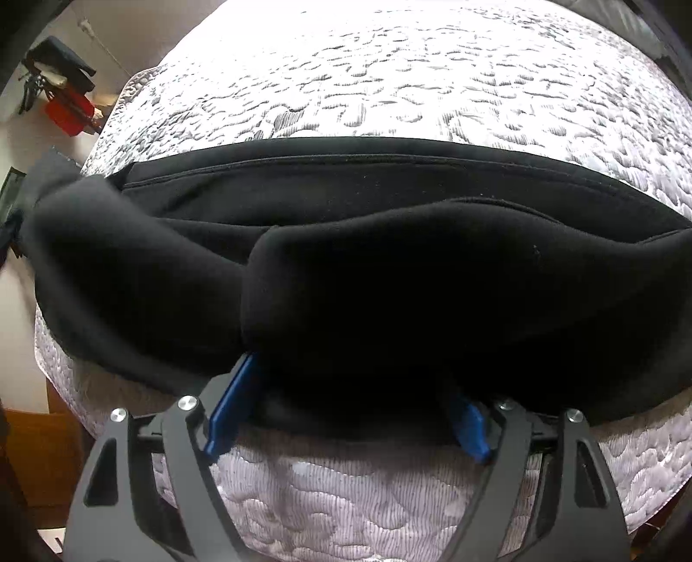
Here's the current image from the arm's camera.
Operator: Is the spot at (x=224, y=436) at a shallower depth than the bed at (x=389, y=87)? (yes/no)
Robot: Yes.
